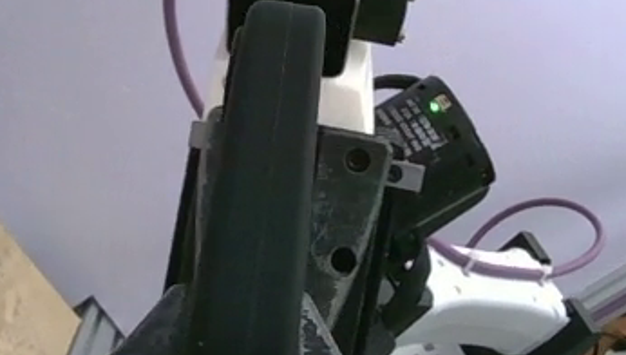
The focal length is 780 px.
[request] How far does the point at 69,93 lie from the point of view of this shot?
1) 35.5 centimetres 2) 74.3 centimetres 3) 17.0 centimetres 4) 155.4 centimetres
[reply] 2
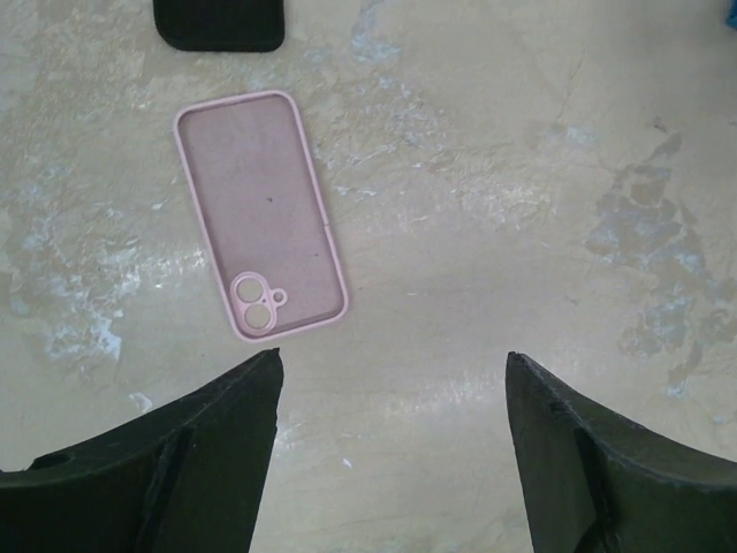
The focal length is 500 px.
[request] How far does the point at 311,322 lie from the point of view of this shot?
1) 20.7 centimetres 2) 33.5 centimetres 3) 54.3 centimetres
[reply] 2
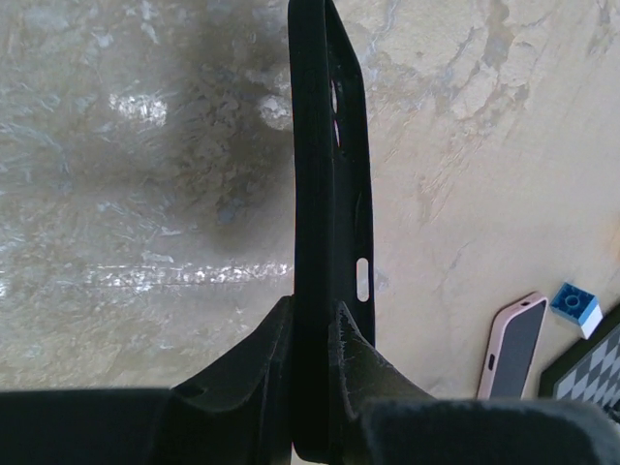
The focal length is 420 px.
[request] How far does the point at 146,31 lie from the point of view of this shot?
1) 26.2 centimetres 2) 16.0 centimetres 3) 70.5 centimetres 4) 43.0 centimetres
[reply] 2
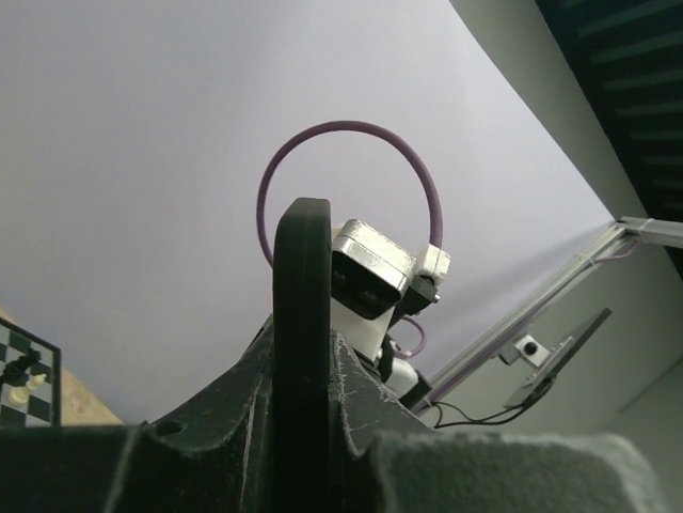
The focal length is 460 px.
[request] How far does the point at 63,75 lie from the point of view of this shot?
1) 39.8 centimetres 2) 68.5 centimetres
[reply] 2
